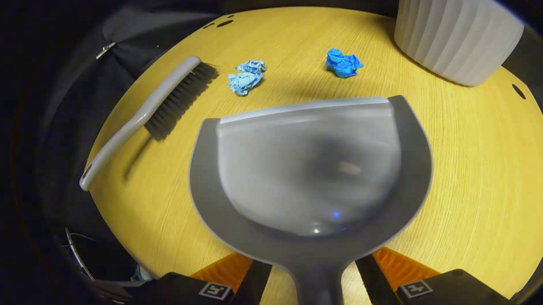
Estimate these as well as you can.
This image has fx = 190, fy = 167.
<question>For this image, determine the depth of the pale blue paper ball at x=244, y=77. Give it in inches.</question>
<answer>8.4 in</answer>
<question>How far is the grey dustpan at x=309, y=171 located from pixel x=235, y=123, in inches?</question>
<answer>3.9 in</answer>
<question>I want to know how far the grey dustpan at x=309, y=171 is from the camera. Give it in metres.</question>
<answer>0.159 m</answer>
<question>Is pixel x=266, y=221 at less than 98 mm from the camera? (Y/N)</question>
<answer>N</answer>
